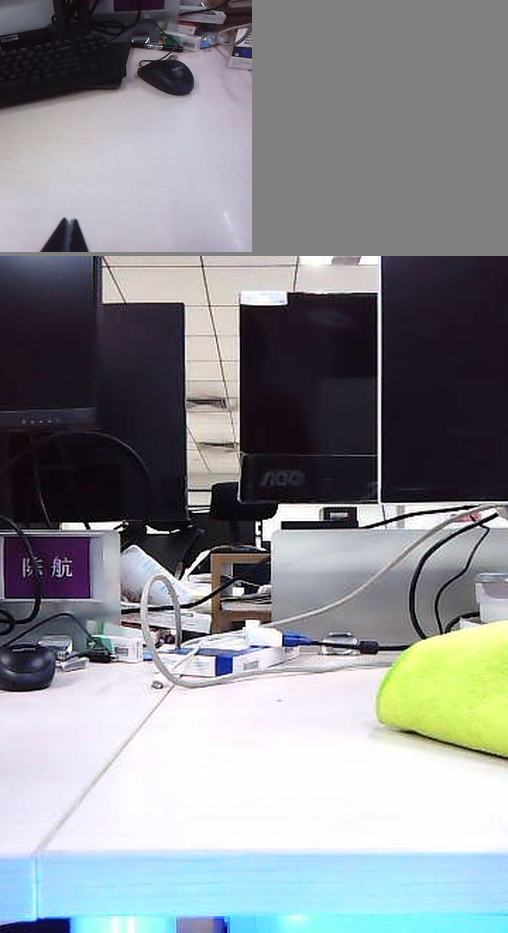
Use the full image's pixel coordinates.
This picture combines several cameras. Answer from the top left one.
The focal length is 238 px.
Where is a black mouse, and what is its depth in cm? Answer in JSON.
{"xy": [167, 77], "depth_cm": 38.0}
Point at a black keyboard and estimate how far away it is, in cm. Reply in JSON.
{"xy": [20, 69], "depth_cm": 41.1}
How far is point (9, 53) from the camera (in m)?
0.453
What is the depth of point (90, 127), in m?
0.339
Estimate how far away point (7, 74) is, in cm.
40.3
